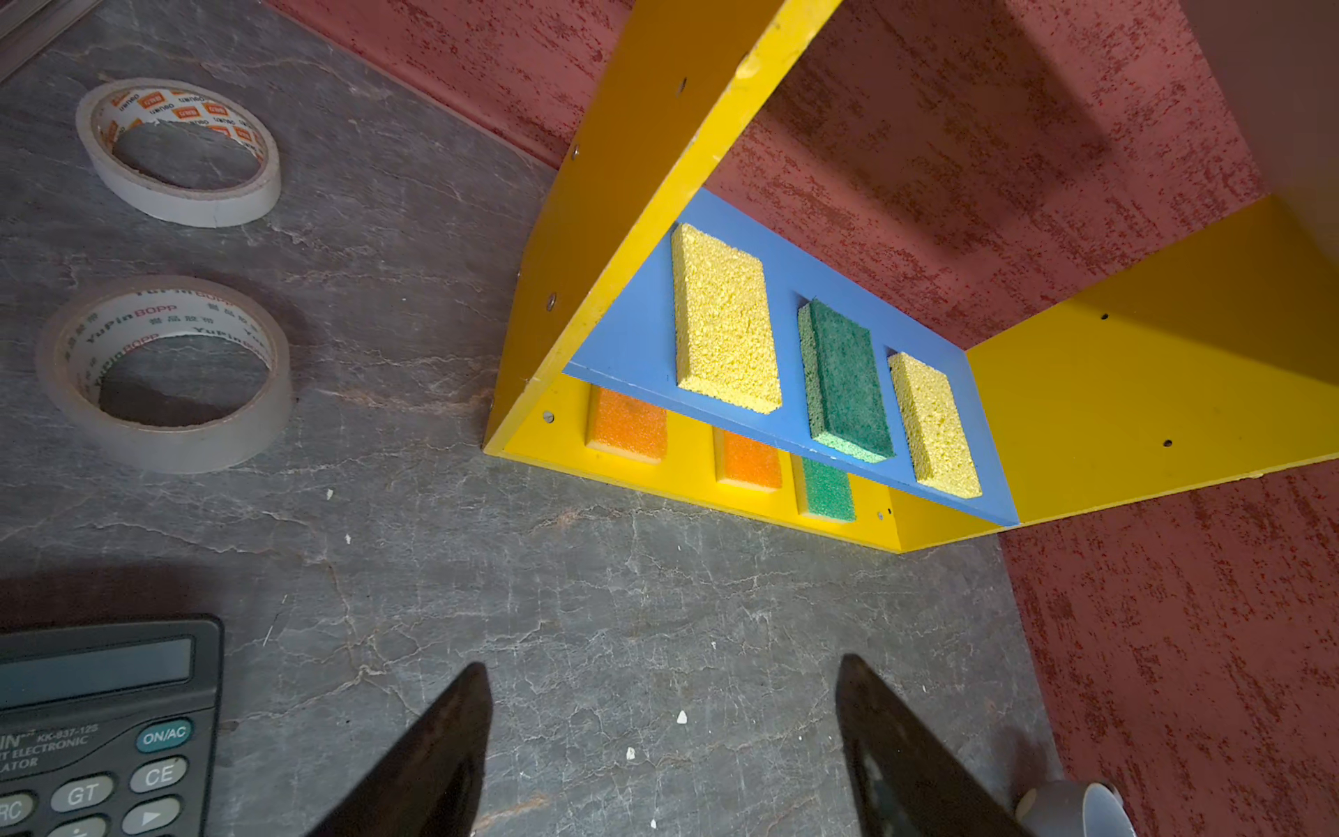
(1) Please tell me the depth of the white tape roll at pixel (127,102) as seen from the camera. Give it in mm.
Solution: About 300 mm
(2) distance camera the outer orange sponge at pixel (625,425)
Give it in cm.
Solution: About 39.9 cm
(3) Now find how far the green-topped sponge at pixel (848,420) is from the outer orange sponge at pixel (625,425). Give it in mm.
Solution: About 177 mm
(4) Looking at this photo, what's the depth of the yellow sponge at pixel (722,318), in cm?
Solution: About 31.7 cm
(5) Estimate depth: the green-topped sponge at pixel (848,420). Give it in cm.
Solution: About 34.6 cm
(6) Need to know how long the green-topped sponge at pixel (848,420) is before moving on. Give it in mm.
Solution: About 120 mm
